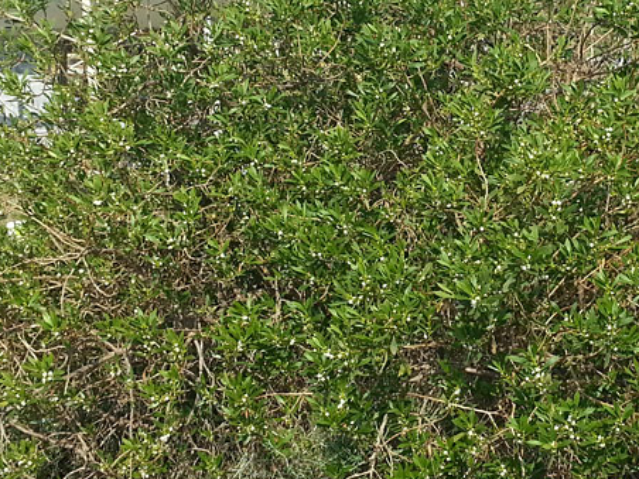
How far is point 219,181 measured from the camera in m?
3.84

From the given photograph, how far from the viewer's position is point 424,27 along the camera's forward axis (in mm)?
3778

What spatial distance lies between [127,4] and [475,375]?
1901 mm

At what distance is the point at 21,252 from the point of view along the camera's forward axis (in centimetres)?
410

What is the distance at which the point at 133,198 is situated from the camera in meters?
3.87

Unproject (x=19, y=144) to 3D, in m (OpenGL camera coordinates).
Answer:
(-1.05, 0.34, -4.19)

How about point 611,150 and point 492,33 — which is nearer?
point 611,150

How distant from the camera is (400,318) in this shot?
312cm

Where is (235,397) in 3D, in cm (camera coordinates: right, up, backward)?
(-24, -46, -347)

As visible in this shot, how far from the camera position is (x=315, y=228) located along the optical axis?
3.38 meters

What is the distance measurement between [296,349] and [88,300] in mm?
792

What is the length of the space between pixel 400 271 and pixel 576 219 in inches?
20.1

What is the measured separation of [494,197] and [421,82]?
0.63m

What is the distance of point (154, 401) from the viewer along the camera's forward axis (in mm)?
3601

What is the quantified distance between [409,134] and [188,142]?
0.80 m

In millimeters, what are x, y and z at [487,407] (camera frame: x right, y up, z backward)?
(496, -496, -3436)

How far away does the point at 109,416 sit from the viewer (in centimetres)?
399

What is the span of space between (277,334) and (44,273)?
3.31 ft

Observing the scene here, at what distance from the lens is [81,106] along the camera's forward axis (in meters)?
4.32

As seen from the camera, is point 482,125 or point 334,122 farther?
point 334,122

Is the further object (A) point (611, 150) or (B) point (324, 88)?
(B) point (324, 88)
